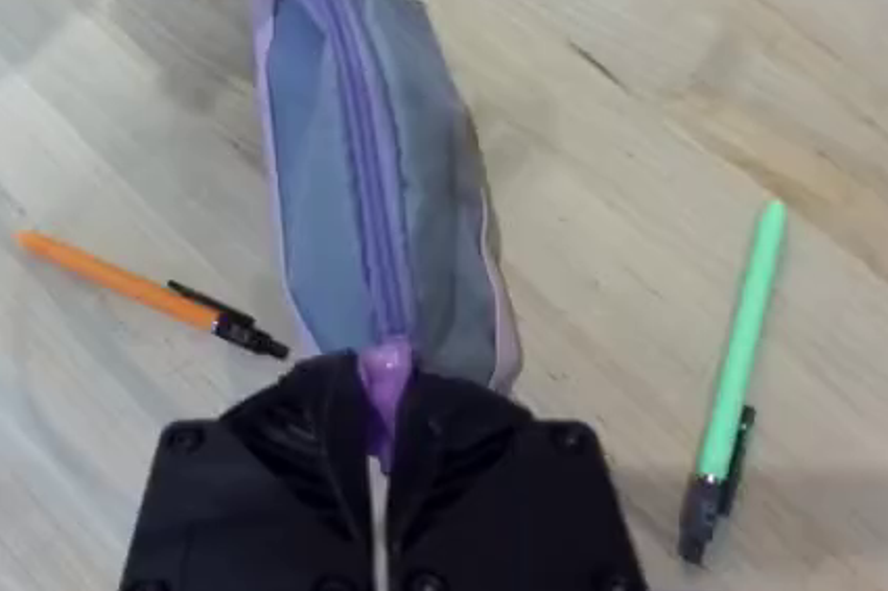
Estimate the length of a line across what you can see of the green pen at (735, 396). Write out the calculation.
Physical span ≈ 14.3 cm
Edges: (692, 562), (785, 213)
Span in the image = √((785 − 692)² + (562 − 213)²) = 361 px
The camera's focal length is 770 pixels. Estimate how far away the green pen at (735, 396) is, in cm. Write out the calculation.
Depth = focal length × physical span ÷ span in the image = 770 × 14.3 ÷ 361 = 30.5 cm
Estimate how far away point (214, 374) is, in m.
0.344
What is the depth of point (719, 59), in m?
0.325
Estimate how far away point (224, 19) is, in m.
0.373
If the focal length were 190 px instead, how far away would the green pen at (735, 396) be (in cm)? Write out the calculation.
Depth = focal length × physical span ÷ span in the image = 190 × 14.3 ÷ 361 = 7.5 cm
